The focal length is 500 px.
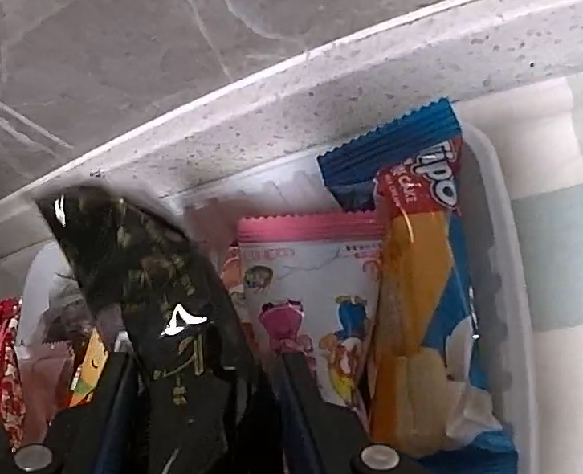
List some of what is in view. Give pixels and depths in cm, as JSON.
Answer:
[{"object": "pink cartoon packet", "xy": [307, 303], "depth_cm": 15.0}, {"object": "black snack packet", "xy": [179, 375], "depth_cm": 10.8}]

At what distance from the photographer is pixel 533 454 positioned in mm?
121

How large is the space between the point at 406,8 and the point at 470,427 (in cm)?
14.4

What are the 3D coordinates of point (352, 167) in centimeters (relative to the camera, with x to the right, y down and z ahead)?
(2.4, -2.6, 18.7)

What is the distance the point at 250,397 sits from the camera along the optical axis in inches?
4.29

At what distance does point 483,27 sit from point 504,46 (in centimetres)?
1.2

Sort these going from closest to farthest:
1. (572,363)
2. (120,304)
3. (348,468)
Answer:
1. (348,468)
2. (120,304)
3. (572,363)

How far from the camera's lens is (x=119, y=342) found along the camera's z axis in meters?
0.115

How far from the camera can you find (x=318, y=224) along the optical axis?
0.551 feet

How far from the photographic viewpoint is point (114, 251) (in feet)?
0.405

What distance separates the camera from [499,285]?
0.480 feet

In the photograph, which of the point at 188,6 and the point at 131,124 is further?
the point at 131,124

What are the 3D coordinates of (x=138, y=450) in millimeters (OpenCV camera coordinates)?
(-32, 48, 98)

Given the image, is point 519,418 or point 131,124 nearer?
point 519,418

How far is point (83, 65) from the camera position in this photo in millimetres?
187

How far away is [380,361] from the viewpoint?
145mm

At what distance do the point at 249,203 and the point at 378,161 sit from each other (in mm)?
68

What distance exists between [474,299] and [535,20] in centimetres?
10.2
